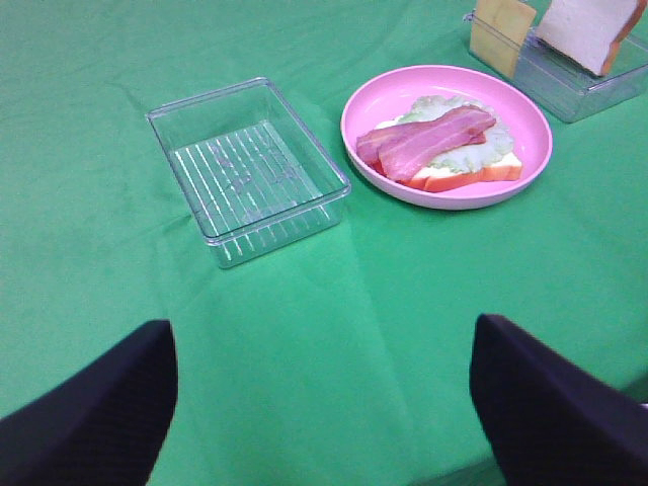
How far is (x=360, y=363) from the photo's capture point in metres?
0.377

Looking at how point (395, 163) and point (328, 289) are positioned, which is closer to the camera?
point (328, 289)

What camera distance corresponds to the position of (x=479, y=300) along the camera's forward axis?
16.25 inches

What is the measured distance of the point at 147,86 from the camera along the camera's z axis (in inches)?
24.22

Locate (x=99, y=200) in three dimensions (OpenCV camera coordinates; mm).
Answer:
(-217, -20, 490)

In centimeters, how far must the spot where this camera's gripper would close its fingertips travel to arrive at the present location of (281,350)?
27.4

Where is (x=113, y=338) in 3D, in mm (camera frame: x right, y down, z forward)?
(-163, 92, 393)

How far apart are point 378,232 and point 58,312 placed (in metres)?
0.278

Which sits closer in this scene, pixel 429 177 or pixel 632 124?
pixel 429 177

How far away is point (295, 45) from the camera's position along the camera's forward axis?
67.5cm

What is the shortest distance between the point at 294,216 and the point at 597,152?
13.35 inches

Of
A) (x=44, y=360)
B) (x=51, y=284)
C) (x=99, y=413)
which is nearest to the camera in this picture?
(x=99, y=413)

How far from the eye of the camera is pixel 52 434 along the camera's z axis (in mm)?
72

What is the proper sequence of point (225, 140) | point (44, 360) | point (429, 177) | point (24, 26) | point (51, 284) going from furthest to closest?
point (24, 26), point (225, 140), point (429, 177), point (51, 284), point (44, 360)

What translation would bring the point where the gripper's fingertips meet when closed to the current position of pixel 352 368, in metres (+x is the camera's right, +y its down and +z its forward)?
(0.023, 0.078, 0.254)

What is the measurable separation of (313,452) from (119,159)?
35.8cm

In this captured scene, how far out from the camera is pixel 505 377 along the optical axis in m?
0.102

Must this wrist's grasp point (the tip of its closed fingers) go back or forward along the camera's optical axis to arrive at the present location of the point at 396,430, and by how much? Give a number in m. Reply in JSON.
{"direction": "forward", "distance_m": 0.225}

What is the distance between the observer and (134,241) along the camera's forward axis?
0.456m

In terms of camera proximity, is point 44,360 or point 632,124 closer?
point 44,360

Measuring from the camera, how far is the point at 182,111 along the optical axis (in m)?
0.515

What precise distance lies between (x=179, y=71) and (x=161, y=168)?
0.179 meters

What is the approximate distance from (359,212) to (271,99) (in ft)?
0.531

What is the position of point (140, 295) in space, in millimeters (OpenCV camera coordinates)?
(-152, 62, 418)

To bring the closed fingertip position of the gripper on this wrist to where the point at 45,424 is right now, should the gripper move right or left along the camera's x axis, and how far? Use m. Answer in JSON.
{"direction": "left", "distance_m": 0.041}

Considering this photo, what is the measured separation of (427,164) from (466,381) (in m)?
0.207

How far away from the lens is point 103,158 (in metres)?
0.530
